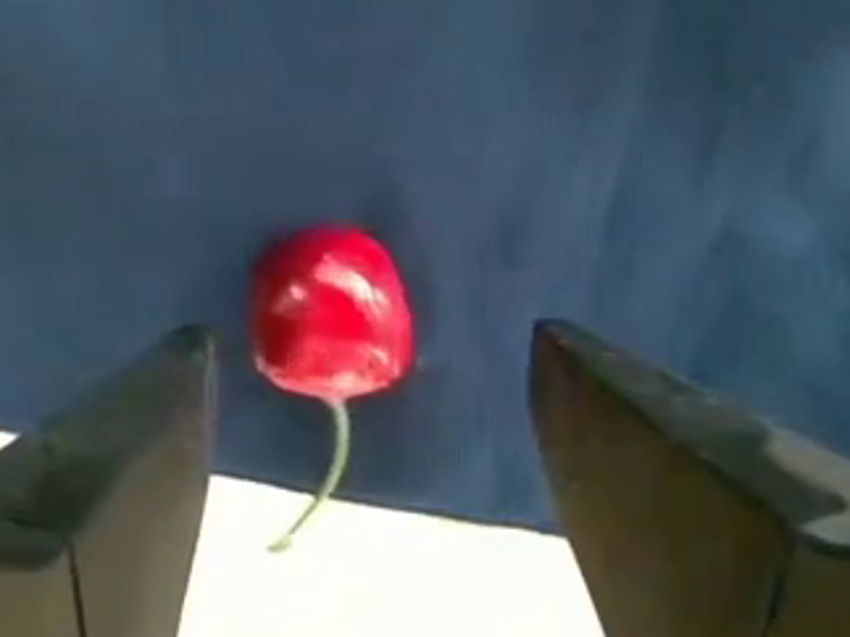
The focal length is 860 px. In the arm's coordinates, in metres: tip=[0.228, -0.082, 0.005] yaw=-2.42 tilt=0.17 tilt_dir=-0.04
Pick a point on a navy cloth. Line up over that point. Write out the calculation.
Navy cloth: at (635, 11)
Where the gripper would land: (388, 337)
Error right in the picture ~ 0.030 m
Error up in the picture ~ 0.043 m
Picture right, in the arm's axes = (cos(yaw), sin(yaw)) = (cos(-2.42), sin(-2.42)) = (-0.751, -0.661)
Picture up, in the arm's axes = (-sin(yaw), cos(yaw)) = (0.661, -0.751)
Move = error right * picture right + error up * picture up = 0.030 * (-0.751, -0.661) + 0.043 * (0.661, -0.751) = (0.006, -0.052) m
Goal = tip + move = (0.228, -0.082) + (0.006, -0.052) = (0.234, -0.134) m
Length of the move = sqrt(0.006**2 + (-0.052)**2) = 0.052 m
Already lined up (within 0.02 m)? 0.052 >= 0.02, so no
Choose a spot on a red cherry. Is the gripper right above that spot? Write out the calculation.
Red cherry: at (330, 304)
Where the gripper would land: (388, 337)
Error right in the picture ~ -0.008 m
Error up in the picture ~ 0.004 m
Picture right, in the arm's axes = (cos(yaw), sin(yaw)) = (cos(-2.42), sin(-2.42)) = (-0.751, -0.661)
Picture up, in the arm's axes = (-sin(yaw), cos(yaw)) = (0.661, -0.751)
Move = error right * picture right + error up * picture up = -0.008 * (-0.751, -0.661) + 0.004 * (0.661, -0.751) = (0.009, 0.002) m
Goal = tip + move = (0.228, -0.082) + (0.009, 0.002) = (0.237, -0.080) m
Length of the move = sqrt(0.009**2 + 0.002**2) = 0.009 m
Lined up (within 0.02 m)? 0.009 < 0.02, so yes
